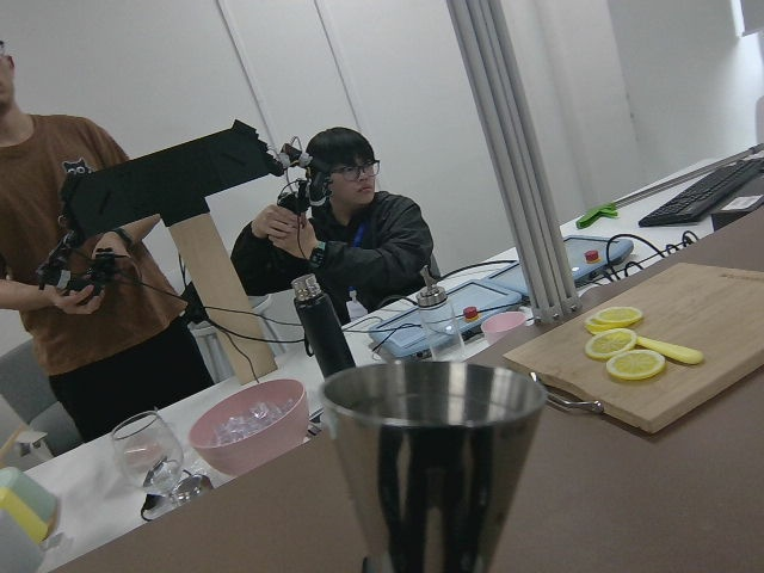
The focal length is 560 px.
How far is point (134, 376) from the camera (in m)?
1.582
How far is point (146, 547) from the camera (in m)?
0.613
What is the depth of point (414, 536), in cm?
18.6
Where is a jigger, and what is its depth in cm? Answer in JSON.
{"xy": [433, 436], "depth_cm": 17.4}
